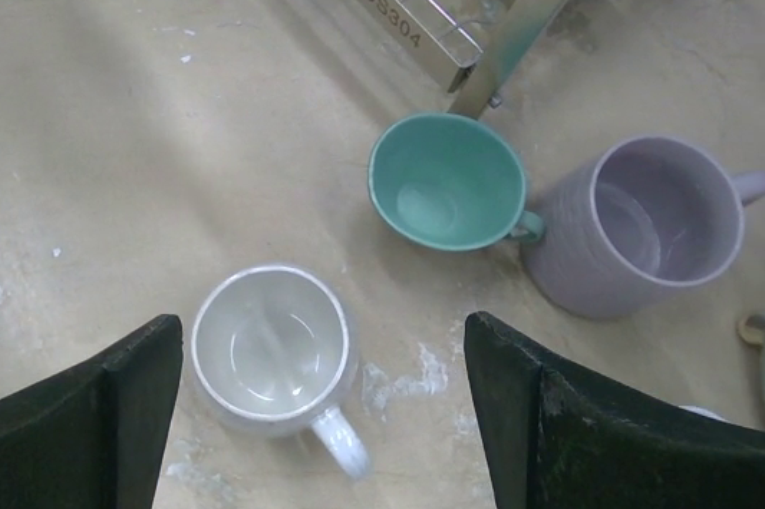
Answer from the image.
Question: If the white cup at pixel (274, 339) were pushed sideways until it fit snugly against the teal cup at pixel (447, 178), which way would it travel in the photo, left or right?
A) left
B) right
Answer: B)

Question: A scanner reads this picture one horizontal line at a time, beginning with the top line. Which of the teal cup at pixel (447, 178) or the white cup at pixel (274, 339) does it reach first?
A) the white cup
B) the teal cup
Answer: B)

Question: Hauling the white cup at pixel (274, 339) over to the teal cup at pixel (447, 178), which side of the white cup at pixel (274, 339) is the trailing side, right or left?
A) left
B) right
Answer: A)

